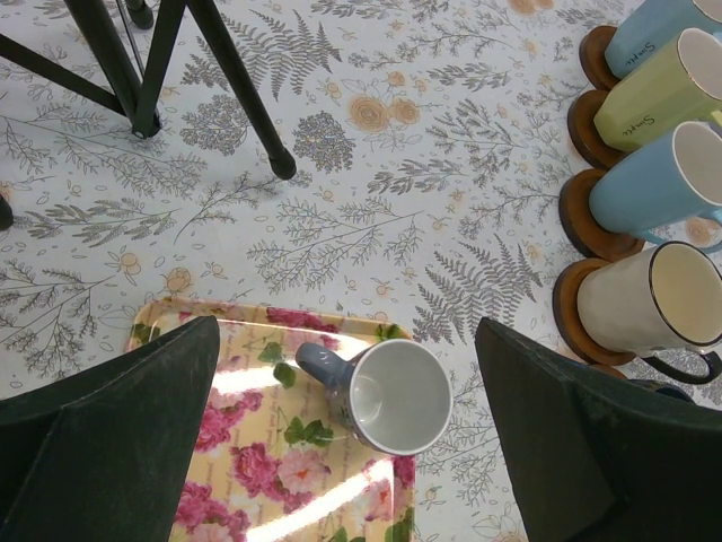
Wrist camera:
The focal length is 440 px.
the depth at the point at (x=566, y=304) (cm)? 42.6 cm
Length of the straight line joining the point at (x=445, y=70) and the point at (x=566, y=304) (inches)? 10.9 in
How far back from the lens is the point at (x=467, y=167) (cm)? 44.9 cm
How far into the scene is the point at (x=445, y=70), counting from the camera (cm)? 47.6 cm
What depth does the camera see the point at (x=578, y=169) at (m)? 0.497 m
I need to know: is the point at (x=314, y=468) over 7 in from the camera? Yep
